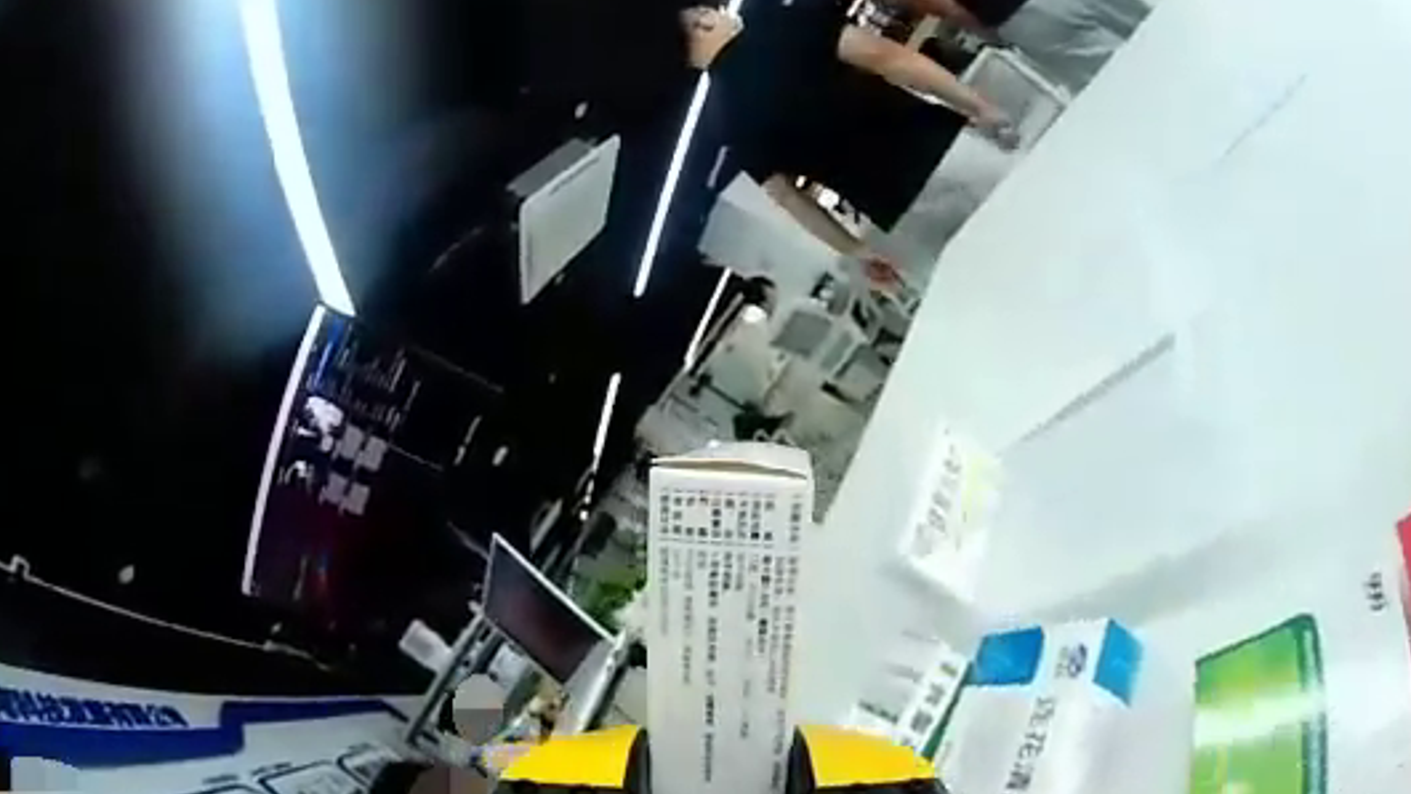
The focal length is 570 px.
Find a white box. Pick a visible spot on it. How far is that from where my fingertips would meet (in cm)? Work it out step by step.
Where the fingertips would meet: pixel (760, 708), depth ≈ 12.8 cm
White box: pixel (730, 507), depth ≈ 9.4 cm
Forward = object depth − fingertip depth = 9.4 − 12.8 = -3.4 cm
Right of the fingertips ≈ -0.8 cm
Down from the fingertips ≈ -5.0 cm
Distance = √(forward² + right² + down²) = √((-3.4)² + (-0.8)² + (-5.0)²) = 6.1 cm
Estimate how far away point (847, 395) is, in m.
3.895
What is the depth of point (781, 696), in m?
0.094
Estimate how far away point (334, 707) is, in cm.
310.1
